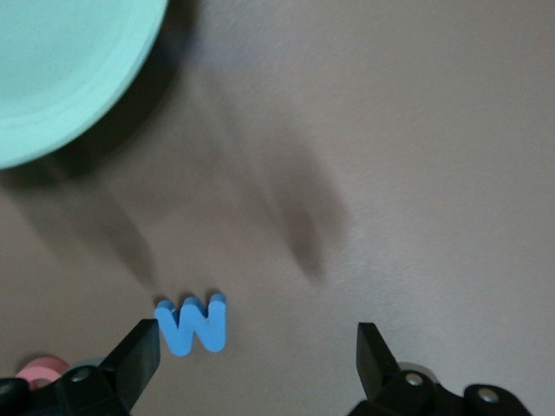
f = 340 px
For the glossy pale green plate near (72, 54) versus the blue letter near (178, 328) in the camera frame, the vertical direction is up.
With the glossy pale green plate near (72, 54) as the reference, the blue letter near (178, 328) lies to the right in the picture.
